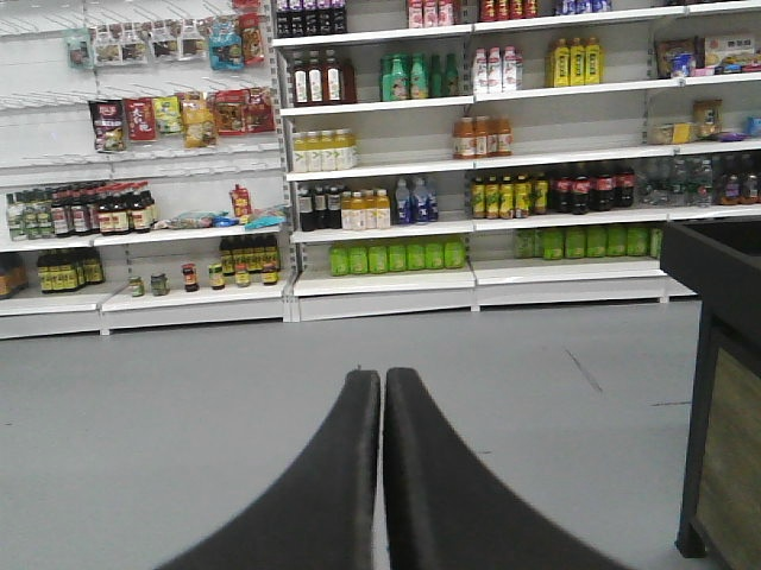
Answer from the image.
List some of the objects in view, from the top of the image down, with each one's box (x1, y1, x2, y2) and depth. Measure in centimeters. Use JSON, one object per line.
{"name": "white store shelf", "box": [473, 6, 687, 33], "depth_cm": 253.3}
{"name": "red snack bag", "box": [239, 13, 265, 65], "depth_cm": 281.4}
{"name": "white store shelf", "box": [272, 24, 472, 49], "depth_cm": 258.5}
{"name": "yellow bottle", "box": [585, 37, 604, 84], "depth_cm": 260.8}
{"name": "yellow bottle", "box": [570, 38, 586, 86], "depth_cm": 260.5}
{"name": "yellow bottle", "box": [552, 39, 570, 87], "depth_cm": 262.0}
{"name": "green bottle", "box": [445, 53, 459, 96], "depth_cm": 283.3}
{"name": "green bottle", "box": [429, 55, 444, 99], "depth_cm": 281.0}
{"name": "white store shelf", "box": [474, 78, 680, 102], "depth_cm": 261.1}
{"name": "red snack bag", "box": [246, 88, 275, 133], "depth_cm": 292.3}
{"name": "red snack bag", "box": [214, 90, 249, 137], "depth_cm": 291.6}
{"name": "white store shelf", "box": [281, 96, 474, 116], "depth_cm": 263.9}
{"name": "red snack bag", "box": [124, 97, 157, 141], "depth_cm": 294.3}
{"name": "white store shelf", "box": [285, 159, 474, 182], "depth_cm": 273.4}
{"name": "white store shelf", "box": [291, 213, 473, 243], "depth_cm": 283.8}
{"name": "black checkout counter", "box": [661, 218, 761, 570], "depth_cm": 98.7}
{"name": "white store shelf", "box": [93, 226, 281, 247], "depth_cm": 277.9}
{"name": "white store shelf", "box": [472, 256, 665, 286], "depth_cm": 287.1}
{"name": "small glass jar", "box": [182, 264, 200, 292], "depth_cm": 287.4}
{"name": "white store shelf", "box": [294, 267, 476, 298], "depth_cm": 293.2}

